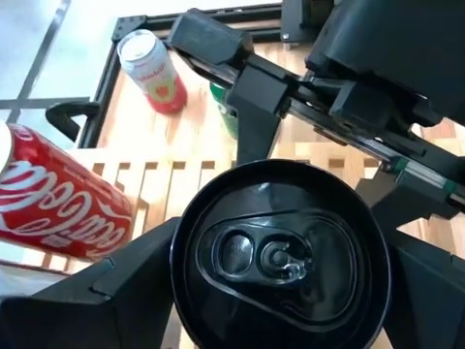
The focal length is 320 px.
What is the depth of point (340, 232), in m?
0.09
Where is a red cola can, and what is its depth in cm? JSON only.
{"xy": [15, 194], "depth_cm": 15.8}
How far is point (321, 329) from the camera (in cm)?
8.0
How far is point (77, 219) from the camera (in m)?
0.20
